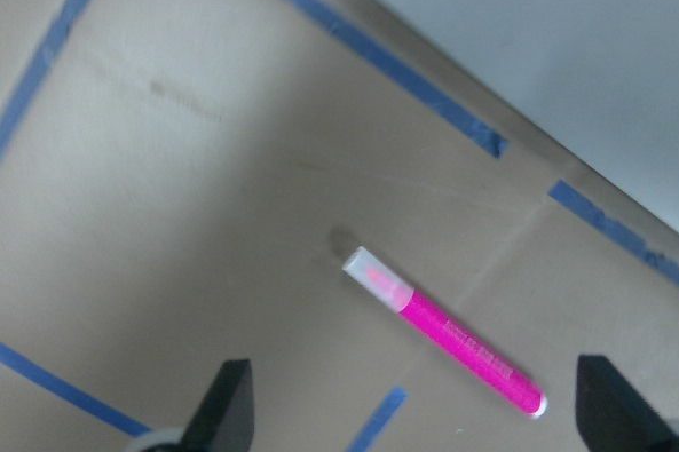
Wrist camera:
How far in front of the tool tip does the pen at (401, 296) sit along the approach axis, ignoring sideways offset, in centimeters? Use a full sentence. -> Only counting the approach direction, the pen at (401, 296) is forward of the fingertip plane by 10.6 cm.
